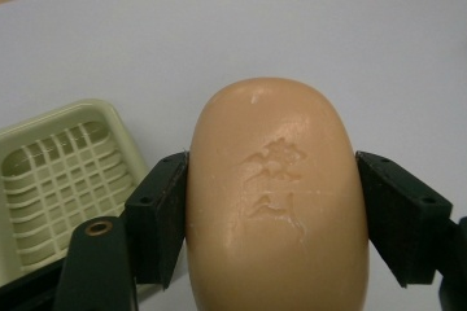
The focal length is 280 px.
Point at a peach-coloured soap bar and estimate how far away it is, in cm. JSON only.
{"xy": [278, 239], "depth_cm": 7.1}
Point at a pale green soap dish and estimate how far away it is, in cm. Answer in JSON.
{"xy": [57, 167], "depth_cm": 17.6}
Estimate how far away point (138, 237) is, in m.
0.07
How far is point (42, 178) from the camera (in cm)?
17.2
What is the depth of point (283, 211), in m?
0.07
